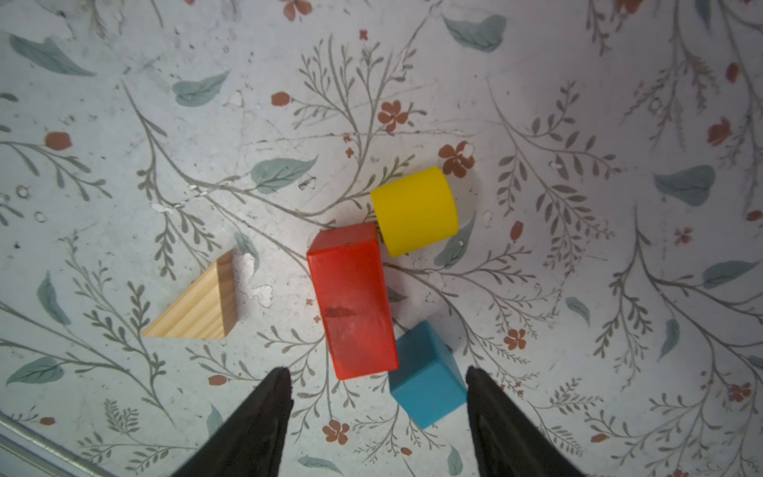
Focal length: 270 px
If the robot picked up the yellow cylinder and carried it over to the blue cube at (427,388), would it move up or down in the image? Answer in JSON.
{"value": "down"}
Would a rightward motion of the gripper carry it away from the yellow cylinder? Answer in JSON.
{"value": false}
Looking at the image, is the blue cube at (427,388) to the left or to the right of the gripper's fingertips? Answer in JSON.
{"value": "right"}
